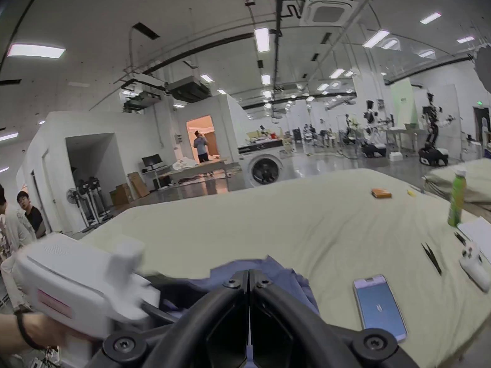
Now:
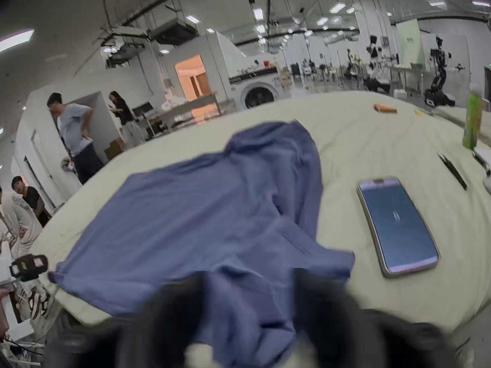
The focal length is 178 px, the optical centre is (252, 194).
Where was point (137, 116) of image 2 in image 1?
[146, 166]
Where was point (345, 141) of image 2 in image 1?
[345, 238]
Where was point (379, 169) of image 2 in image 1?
[371, 266]
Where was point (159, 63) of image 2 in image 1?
[172, 117]
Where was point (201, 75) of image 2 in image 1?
[210, 134]
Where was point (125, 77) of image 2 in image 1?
[139, 125]
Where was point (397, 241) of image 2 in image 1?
[377, 326]
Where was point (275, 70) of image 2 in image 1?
[280, 143]
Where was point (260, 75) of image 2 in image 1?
[267, 147]
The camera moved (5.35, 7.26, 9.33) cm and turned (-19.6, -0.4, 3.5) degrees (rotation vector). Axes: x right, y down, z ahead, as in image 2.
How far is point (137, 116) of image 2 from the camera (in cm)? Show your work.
Match in image 1: (146, 166)
Lens distortion: too large to triangulate
Estimated depth ≈ 479.8 cm
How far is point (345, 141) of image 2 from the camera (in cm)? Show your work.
Match in image 1: (345, 238)
Lens distortion: too large to triangulate
Estimated depth ≈ 36.8 cm
